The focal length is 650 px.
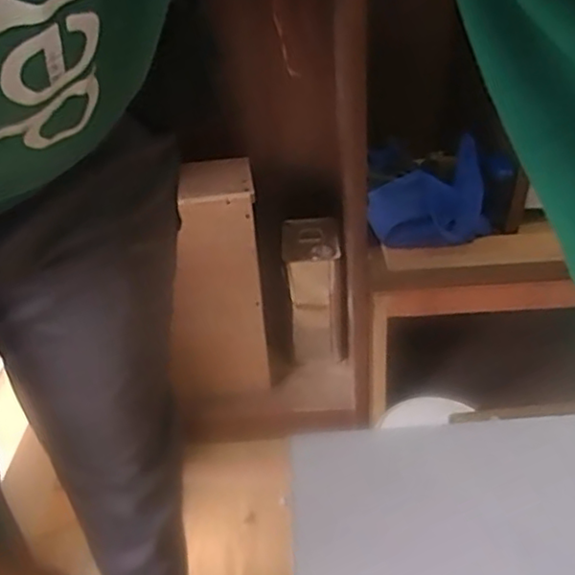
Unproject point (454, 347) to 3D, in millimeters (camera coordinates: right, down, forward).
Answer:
(291, 108, 1119)

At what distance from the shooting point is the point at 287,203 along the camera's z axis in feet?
4.48

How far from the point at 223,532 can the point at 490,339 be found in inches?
21.16

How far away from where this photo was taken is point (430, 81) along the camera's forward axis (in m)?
1.06

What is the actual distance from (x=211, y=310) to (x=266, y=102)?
1.222 ft

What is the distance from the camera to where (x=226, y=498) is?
1.04 m

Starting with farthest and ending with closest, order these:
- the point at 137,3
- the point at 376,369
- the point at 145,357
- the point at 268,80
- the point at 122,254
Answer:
the point at 268,80, the point at 376,369, the point at 145,357, the point at 122,254, the point at 137,3

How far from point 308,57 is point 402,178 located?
310mm

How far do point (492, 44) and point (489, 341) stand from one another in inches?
36.78

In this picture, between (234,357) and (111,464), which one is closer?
(111,464)

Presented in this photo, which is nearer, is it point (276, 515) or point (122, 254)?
point (122, 254)

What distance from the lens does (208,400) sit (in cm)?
115.6

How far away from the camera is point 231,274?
1.05 meters

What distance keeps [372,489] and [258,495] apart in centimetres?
81.4

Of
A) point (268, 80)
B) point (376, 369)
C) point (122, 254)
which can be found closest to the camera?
point (122, 254)

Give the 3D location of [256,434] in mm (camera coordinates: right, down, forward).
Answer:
(-55, 266, 1134)

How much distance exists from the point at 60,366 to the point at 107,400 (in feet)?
0.17

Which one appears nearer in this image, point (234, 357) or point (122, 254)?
point (122, 254)

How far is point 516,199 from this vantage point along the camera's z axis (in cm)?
93.9

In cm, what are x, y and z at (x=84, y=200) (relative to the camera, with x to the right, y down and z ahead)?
(-14.6, -6.1, 46.9)

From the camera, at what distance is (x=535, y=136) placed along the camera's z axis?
0.18m

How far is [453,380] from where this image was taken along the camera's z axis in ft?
3.65

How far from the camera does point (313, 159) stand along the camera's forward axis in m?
1.24
